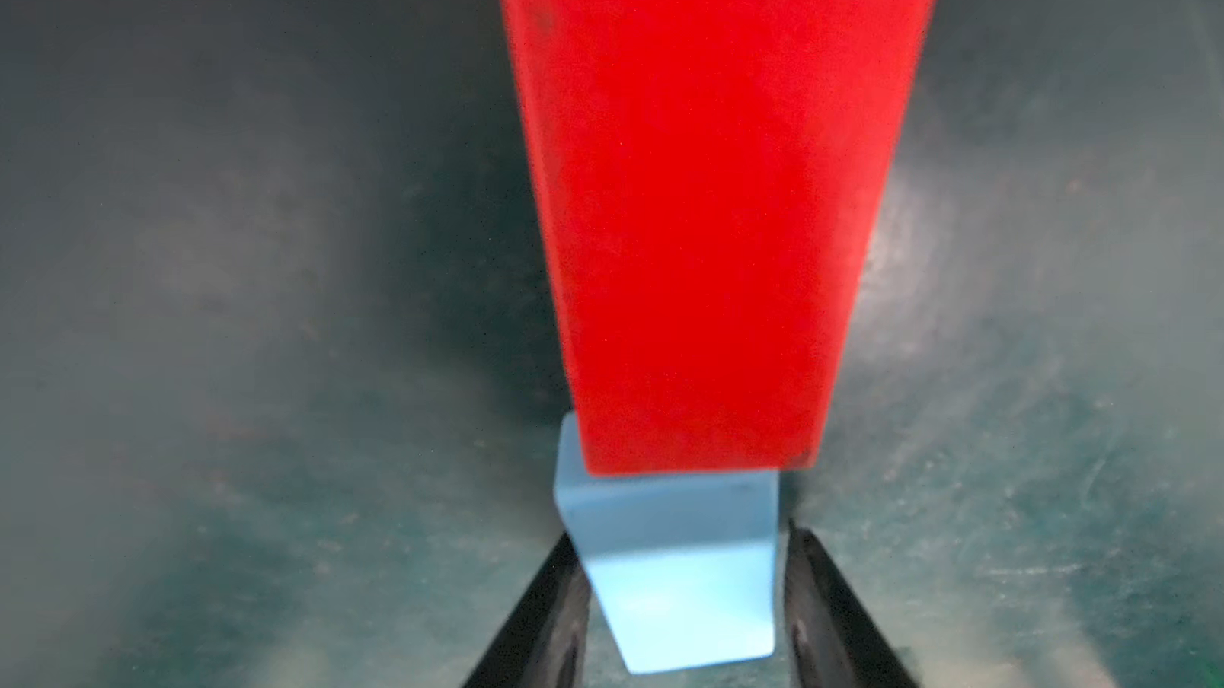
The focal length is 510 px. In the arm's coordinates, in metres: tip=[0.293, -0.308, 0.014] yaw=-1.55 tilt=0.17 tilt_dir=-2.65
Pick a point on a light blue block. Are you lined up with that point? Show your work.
Light blue block: at (674, 574)
Where the gripper would land: (689, 565)
Offset right in the picture ≈ -0.003 m
Offset up in the picture ≈ 0.014 m
Picture right, in the arm's axes = (cos(yaw), sin(yaw)) = (cos(-1.55), sin(-1.55)) = (0.021, -1.000)
Picture up, in the arm's axes = (-sin(yaw), cos(yaw)) = (1.000, 0.021)
Move = offset right × picture right + offset up × picture up = -0.003 × (0.021, -1.000) + 0.014 × (1.000, 0.021) = (0.014, 0.003) m
New position = tip + move = (0.293, -0.308) + (0.014, 0.003) = (0.307, -0.305) m
Distance to move = √(0.014² + 0.003²) = 0.014 m
Lined up (within 0.02 m)? 0.014 < 0.02, so yes
